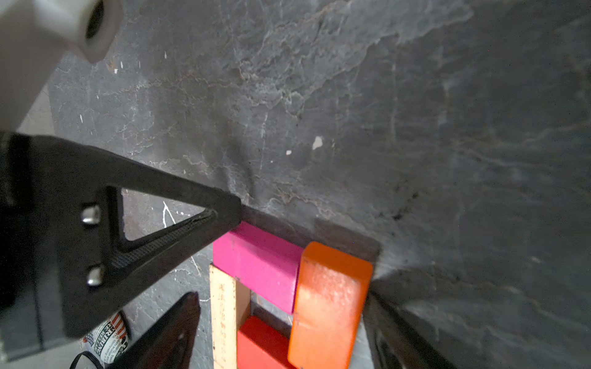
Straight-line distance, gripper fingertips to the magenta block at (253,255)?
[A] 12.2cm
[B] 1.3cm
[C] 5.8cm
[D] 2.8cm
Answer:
D
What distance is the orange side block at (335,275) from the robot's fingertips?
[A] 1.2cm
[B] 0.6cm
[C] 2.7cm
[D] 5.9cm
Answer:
C
